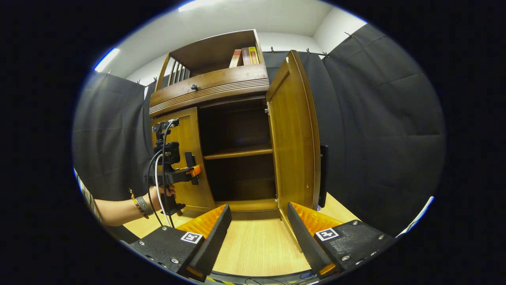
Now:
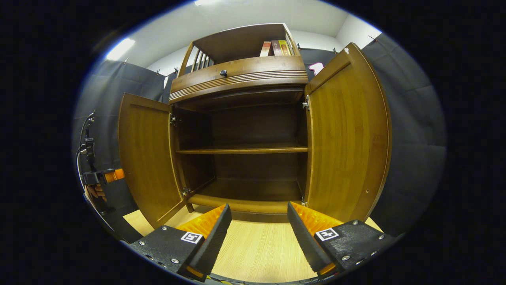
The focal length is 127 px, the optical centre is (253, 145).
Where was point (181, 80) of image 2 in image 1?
[159, 94]
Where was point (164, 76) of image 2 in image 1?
[144, 87]
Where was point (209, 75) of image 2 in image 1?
[183, 88]
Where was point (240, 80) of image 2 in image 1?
[211, 92]
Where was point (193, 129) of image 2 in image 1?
hidden
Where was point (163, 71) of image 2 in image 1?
[143, 81]
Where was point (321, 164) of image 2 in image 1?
[282, 164]
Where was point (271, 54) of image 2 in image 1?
[240, 62]
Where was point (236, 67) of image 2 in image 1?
[206, 80]
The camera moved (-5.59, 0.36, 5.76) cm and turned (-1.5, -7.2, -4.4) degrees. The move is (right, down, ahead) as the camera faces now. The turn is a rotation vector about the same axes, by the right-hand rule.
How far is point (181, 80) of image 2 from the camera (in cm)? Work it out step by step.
Same point in image 1: (159, 94)
Lens distortion: too large to triangulate
Depth by eye ≈ 44.6 cm
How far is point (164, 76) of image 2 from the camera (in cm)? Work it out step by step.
Same point in image 1: (144, 87)
Lens distortion: too large to triangulate
Depth by eye ≈ 105.7 cm
